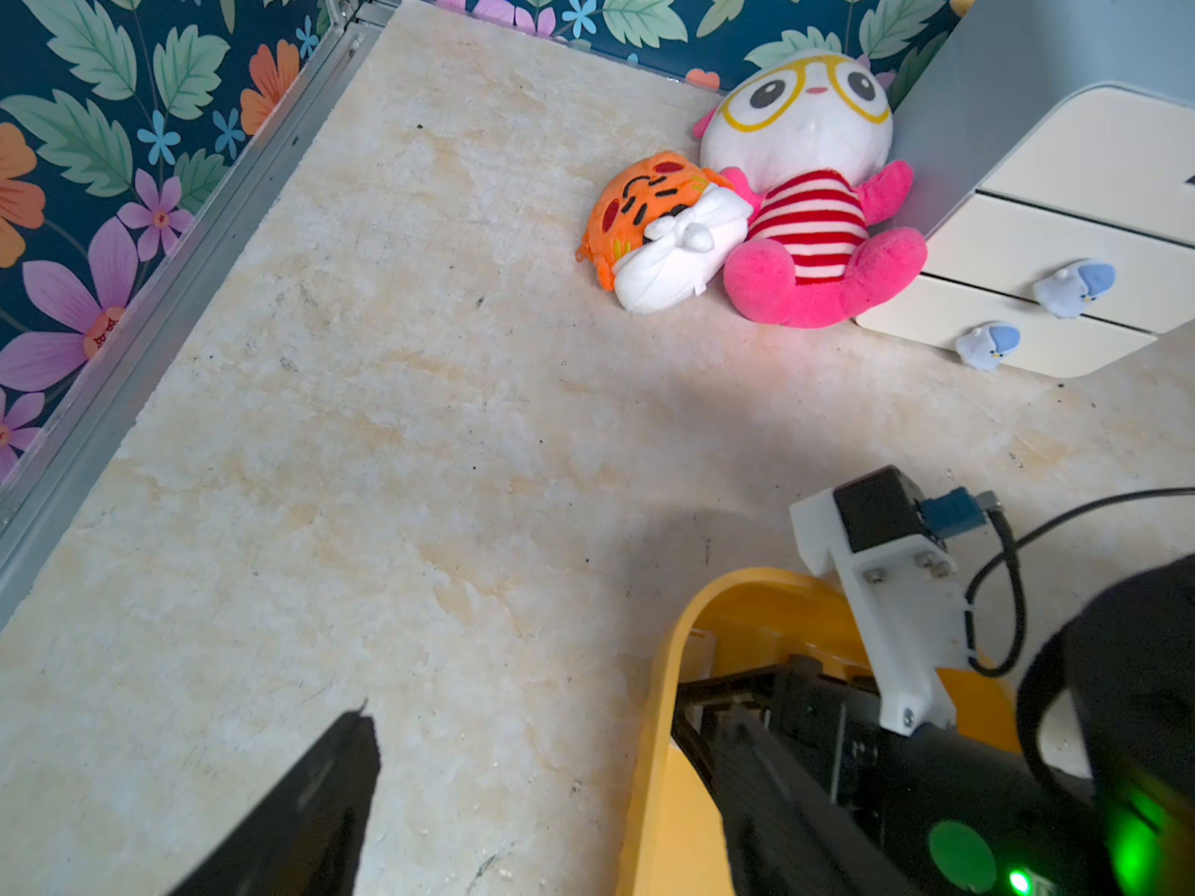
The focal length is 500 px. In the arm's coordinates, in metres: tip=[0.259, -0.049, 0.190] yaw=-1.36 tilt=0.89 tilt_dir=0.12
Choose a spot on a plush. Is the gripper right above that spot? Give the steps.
Plush: pixel (794, 138)
Where the gripper would land: (518, 705)
Offset right in the picture ≈ 0.168 m
Offset up in the picture ≈ 0.315 m
Picture right, in the arm's axes = (cos(yaw), sin(yaw)) = (cos(-1.36), sin(-1.36)) = (0.209, -0.978)
Picture up, in the arm's axes = (-sin(yaw), cos(yaw)) = (0.978, 0.209)
Move = offset right · picture right + offset up · picture up = 0.168 · (0.209, -0.978) + 0.315 · (0.978, 0.209) = (0.343, -0.098) m
Goal = tip + move = (0.259, -0.049) + (0.343, -0.098) = (0.602, -0.147) m
Length of the move = √(0.343² + (-0.098)²) = 0.357 m
Lined up (within 0.02 m)? 0.357 ≥ 0.02, so no
